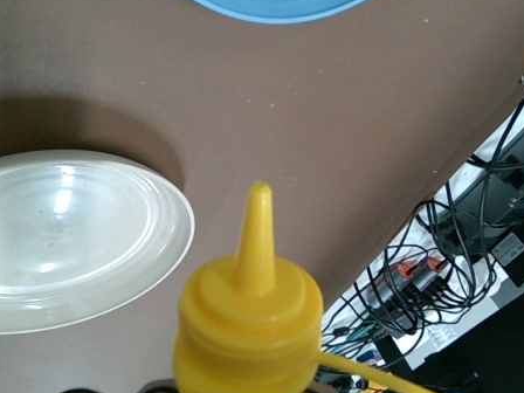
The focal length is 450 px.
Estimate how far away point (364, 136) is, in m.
0.417
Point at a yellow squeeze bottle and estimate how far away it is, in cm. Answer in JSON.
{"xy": [250, 305], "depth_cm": 11.1}
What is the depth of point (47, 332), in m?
0.440
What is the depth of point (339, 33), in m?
0.311
